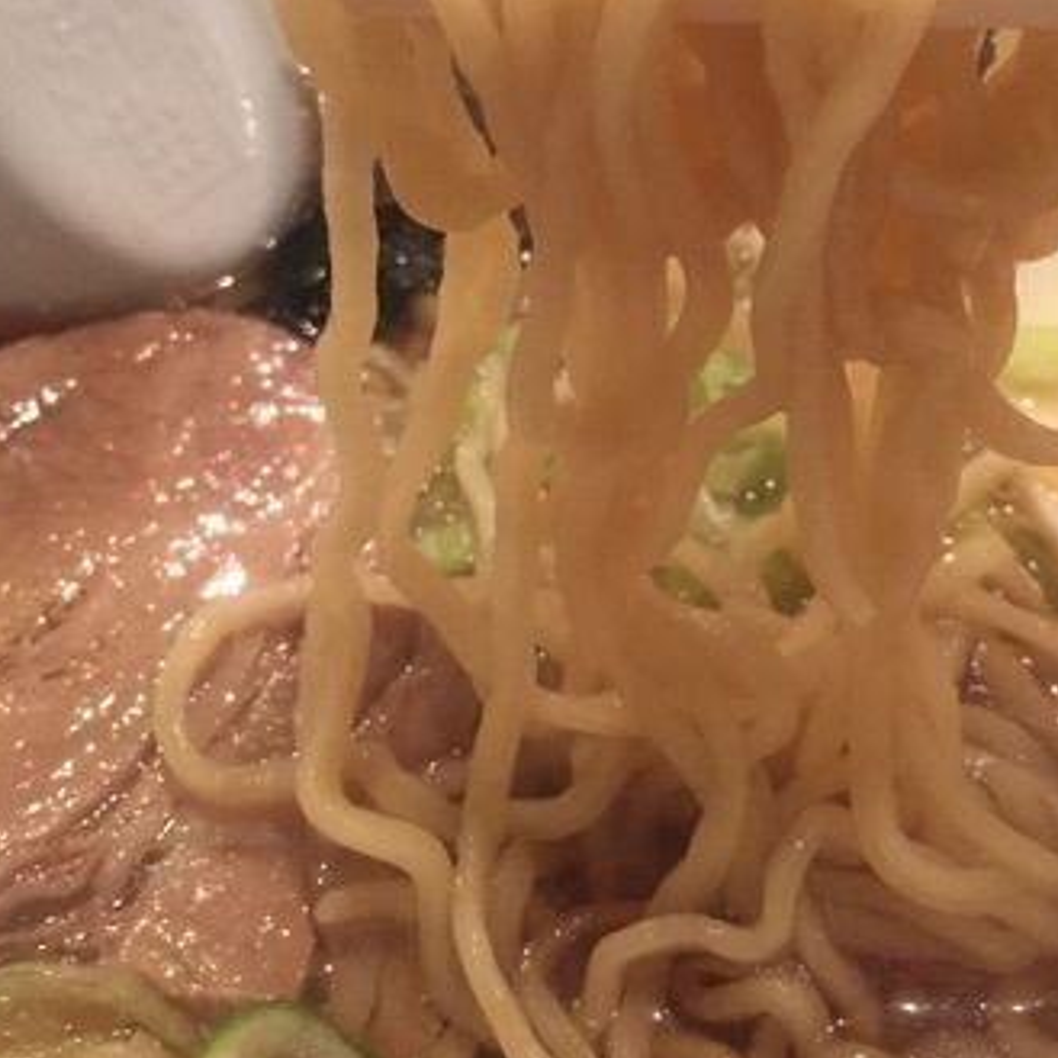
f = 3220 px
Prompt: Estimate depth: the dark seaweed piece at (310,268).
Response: Roughly 0.327 meters

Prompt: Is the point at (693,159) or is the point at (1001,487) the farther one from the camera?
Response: The point at (1001,487)

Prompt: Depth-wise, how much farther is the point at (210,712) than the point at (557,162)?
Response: Roughly 0.049 meters

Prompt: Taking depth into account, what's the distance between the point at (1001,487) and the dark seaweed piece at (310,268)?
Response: Roughly 0.076 meters

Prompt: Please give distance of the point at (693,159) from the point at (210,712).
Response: Roughly 0.076 meters

